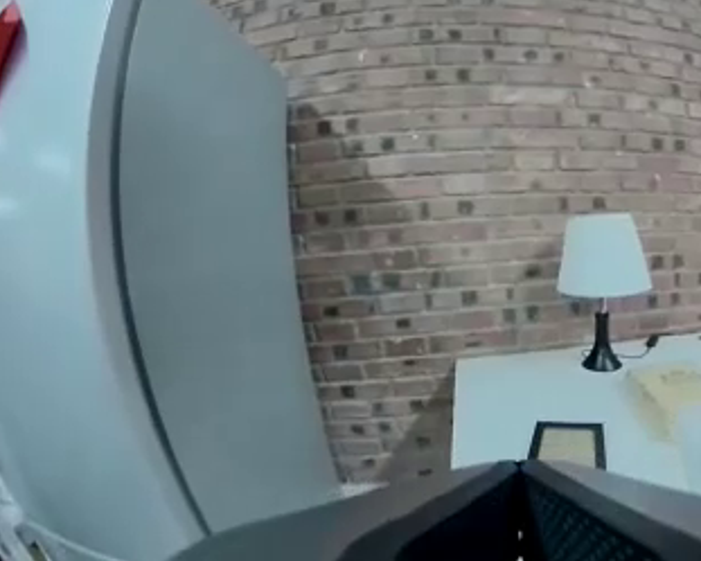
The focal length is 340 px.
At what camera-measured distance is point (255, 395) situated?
0.648 metres

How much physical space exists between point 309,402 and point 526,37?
3.566ft

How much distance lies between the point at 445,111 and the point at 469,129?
0.255 ft

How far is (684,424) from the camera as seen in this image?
4.28 inches

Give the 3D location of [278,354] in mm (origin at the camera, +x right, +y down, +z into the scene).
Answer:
(-155, 153, 756)

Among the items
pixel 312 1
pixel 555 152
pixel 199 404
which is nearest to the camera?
pixel 199 404

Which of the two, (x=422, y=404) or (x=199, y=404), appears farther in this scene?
(x=422, y=404)

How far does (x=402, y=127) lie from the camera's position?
32.23 inches

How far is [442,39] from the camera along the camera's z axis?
76.0 centimetres

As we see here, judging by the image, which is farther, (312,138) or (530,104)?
(312,138)

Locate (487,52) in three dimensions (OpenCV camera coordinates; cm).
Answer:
(29.8, -59.3, 73.0)

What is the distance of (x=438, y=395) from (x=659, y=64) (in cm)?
114.5

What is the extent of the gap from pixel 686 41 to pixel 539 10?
0.469m

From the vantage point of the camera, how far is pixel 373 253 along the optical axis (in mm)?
878

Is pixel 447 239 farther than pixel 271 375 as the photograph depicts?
Yes

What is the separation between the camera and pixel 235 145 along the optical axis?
25.08 inches

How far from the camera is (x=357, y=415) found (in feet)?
3.133

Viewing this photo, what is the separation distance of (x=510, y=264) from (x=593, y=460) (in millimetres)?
535

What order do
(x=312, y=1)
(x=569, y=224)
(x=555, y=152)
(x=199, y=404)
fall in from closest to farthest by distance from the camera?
(x=199, y=404), (x=569, y=224), (x=555, y=152), (x=312, y=1)

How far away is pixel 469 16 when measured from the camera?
731mm

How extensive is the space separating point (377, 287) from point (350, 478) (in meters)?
0.600

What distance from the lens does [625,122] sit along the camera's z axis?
2.094ft

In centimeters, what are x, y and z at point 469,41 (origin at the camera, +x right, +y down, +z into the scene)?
(25.1, -62.2, 74.1)
